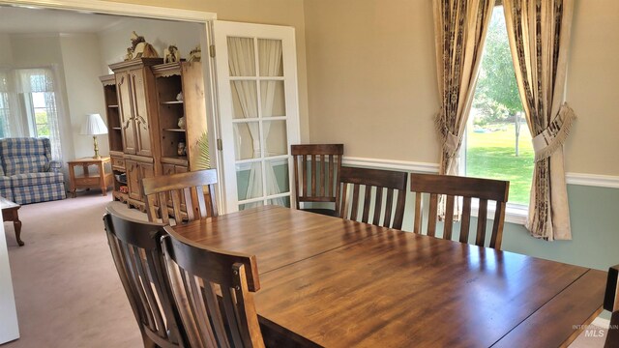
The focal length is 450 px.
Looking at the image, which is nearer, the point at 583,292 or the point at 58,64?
the point at 583,292

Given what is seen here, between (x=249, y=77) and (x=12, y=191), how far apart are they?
494cm

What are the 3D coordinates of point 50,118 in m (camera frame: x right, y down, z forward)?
(-4.32, -0.93, 7.47)

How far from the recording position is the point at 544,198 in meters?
2.63

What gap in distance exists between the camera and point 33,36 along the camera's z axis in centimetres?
720

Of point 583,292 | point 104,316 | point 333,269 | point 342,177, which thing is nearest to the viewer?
point 583,292

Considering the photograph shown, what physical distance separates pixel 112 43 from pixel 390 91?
18.1ft

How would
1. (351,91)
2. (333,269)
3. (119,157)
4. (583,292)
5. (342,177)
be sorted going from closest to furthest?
(583,292)
(333,269)
(342,177)
(351,91)
(119,157)

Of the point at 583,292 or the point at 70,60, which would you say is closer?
the point at 583,292

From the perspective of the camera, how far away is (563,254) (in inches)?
105

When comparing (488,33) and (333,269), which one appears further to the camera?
(488,33)

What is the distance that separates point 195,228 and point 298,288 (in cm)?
93

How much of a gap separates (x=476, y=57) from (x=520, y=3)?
15.8 inches

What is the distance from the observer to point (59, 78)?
24.1ft

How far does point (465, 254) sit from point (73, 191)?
7.01 metres

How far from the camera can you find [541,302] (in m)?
1.29

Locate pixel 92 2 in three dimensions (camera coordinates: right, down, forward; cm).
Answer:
(-137, -109, 283)

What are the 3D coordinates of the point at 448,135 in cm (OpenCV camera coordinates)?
(96, -26, 308)

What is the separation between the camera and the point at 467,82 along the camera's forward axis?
295 centimetres

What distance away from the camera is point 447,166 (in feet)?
10.2

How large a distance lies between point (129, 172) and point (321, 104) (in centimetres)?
334

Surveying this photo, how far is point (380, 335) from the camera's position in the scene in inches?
44.6

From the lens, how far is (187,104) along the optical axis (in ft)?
16.3
